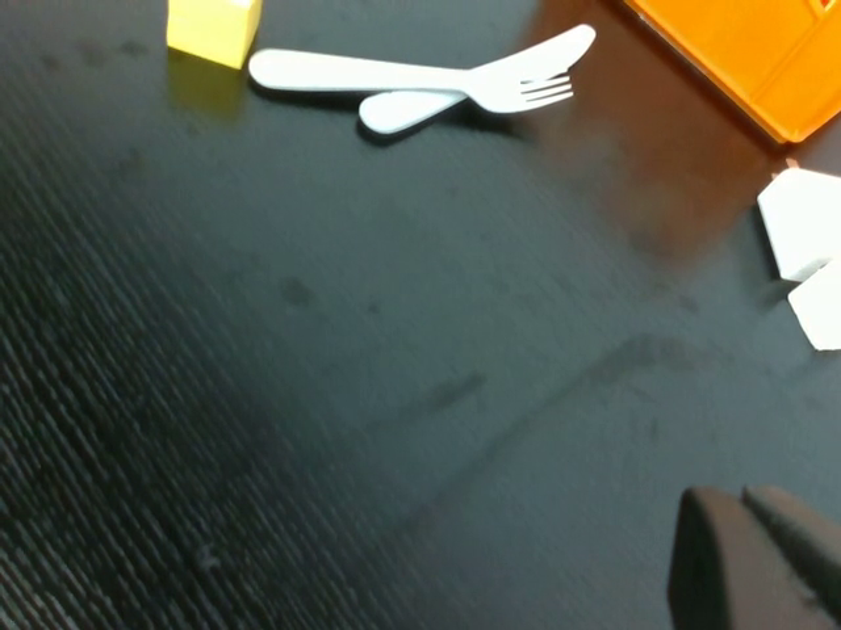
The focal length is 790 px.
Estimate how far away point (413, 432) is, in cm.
30.9
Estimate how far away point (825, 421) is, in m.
0.375
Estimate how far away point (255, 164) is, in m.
0.353
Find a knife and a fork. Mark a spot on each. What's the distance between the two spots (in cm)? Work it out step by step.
Knife: at (409, 110), depth: about 39.4 cm
Fork: at (396, 74), depth: about 39.8 cm
Gap in the image plane: about 2.1 cm
Depth gap = 39.8 - 39.4 = 0.4 cm
Distance = sqrt(gap in the image plane^2 + depth gap^2) = sqrt(2.1^2 + 0.4^2) = 2.1 cm
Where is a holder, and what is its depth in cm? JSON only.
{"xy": [749, 54], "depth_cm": 46.1}
